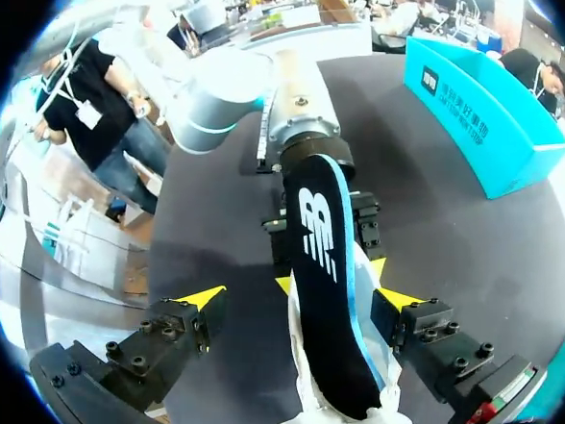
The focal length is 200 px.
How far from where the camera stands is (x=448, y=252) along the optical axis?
8.00 inches

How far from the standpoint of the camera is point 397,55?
46.2 cm

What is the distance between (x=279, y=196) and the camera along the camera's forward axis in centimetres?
31.7

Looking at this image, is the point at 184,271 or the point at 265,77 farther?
the point at 184,271

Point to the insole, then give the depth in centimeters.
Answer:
(325, 298), 12.3 centimeters

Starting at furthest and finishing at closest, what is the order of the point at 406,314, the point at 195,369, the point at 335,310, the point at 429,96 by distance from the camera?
the point at 429,96
the point at 195,369
the point at 335,310
the point at 406,314

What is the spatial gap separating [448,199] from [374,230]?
15.7cm

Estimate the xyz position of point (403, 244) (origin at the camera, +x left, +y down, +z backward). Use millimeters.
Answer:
(-158, 43, -230)

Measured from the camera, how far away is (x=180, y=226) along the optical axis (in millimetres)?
352

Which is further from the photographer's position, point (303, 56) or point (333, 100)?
point (333, 100)

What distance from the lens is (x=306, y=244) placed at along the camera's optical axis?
0.451 feet

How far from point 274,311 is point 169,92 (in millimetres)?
360

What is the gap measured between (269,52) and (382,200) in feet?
0.96

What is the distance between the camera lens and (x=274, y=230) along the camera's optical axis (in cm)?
22.2

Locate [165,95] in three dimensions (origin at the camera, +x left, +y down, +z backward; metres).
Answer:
(0.192, -0.186, -0.246)

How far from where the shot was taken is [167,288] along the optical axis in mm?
301

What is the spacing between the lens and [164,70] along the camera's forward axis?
0.23 metres
